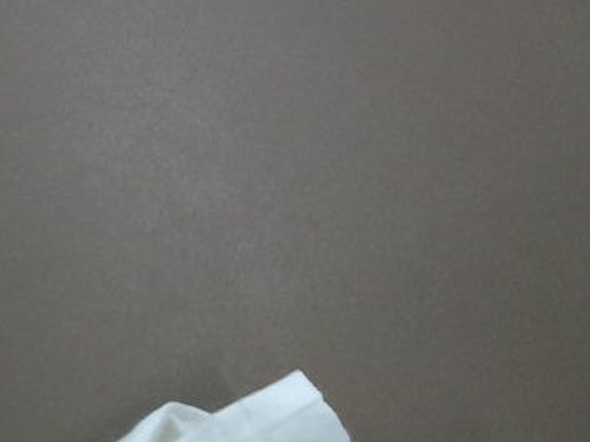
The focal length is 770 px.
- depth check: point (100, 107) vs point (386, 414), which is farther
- Point (100, 107)
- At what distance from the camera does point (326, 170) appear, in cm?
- 25.5 cm
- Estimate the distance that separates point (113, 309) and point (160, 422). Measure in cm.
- 4.0 cm
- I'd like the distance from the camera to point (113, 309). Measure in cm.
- 22.3 cm
